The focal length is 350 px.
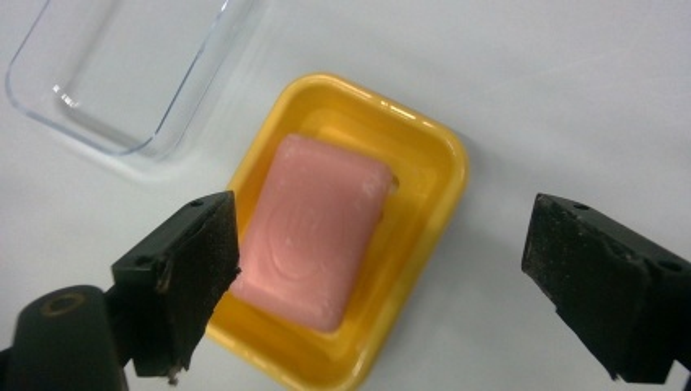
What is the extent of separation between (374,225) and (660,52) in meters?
0.178

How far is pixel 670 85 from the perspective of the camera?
179 millimetres

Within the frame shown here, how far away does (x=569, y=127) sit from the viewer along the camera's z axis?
182 mm

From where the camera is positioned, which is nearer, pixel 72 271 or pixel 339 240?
pixel 339 240

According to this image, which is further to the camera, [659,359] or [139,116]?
[139,116]

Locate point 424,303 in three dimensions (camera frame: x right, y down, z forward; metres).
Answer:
(0.041, 0.054, 0.178)

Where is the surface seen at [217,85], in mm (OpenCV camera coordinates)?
(-73, -64, 204)

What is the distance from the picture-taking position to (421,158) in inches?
6.72

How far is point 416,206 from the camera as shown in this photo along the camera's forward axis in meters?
0.172

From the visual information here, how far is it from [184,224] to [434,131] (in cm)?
11.0

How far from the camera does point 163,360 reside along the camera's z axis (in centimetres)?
6.7

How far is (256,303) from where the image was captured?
5.87 inches

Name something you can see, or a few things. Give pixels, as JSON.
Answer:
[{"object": "yellow soap dish", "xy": [424, 202]}]

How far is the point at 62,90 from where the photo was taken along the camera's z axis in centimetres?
21.4

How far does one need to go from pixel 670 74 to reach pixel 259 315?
23.9 cm

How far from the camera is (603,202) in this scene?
176 millimetres

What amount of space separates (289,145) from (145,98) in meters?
0.114

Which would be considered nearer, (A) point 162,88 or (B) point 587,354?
(B) point 587,354
